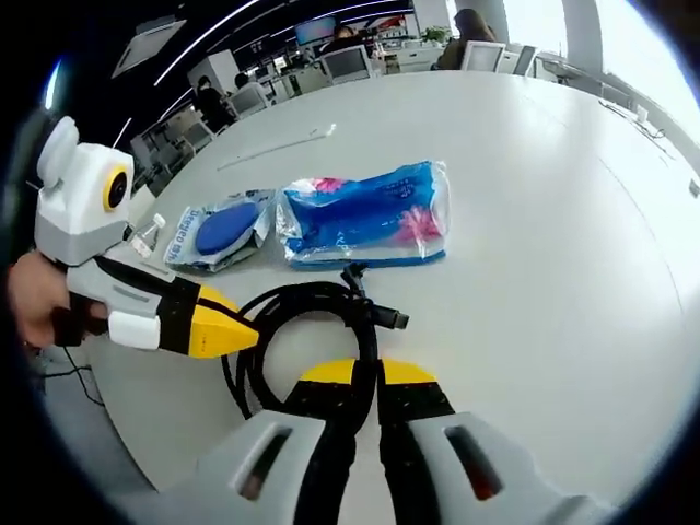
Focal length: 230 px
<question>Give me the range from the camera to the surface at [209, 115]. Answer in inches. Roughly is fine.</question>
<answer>about 90 in</answer>
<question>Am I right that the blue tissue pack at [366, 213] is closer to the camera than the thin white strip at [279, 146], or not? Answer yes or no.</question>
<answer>yes</answer>
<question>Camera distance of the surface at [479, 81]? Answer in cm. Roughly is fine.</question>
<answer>about 48 cm</answer>
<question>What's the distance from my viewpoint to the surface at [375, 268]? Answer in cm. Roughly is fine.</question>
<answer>about 17 cm</answer>
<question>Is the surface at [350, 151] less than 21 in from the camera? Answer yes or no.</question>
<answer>yes</answer>
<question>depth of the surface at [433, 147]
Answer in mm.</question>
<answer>about 261 mm</answer>
